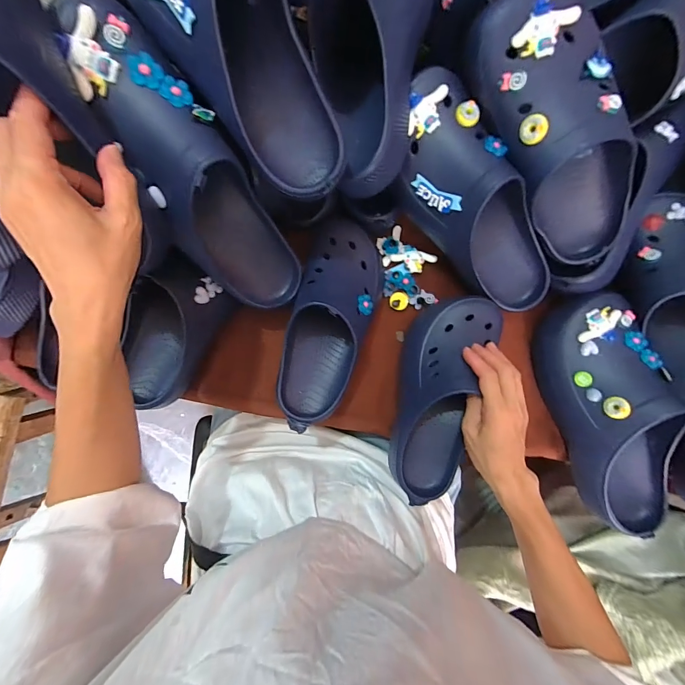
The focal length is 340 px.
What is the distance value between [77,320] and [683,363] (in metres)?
0.664

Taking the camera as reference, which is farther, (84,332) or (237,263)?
(237,263)

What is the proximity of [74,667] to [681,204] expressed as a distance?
723mm

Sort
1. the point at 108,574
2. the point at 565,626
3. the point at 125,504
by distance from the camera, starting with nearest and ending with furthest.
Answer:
the point at 108,574 → the point at 125,504 → the point at 565,626

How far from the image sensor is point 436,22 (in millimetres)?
426

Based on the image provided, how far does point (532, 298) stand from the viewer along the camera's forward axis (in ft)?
1.481

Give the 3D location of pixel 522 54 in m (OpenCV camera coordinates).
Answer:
(0.169, -0.271, 0.319)

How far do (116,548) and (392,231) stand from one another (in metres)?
0.461

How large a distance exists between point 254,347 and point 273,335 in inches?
1.18

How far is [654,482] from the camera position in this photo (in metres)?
0.433

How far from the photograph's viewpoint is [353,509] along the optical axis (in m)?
0.437

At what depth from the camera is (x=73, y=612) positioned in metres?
0.214

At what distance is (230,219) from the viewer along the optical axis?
372 mm

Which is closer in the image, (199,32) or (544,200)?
(199,32)

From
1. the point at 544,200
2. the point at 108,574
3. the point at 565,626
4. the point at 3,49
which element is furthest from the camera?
the point at 544,200

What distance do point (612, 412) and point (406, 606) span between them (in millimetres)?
328

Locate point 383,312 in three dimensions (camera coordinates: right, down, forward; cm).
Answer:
(5.7, -4.3, 47.6)

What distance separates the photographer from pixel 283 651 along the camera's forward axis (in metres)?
0.194

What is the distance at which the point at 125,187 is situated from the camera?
0.770 feet

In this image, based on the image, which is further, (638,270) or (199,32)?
(638,270)

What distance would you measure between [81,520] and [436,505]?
17.68 inches

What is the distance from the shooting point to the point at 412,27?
0.345 m

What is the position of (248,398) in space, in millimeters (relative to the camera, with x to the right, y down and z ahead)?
(-123, 73, 445)
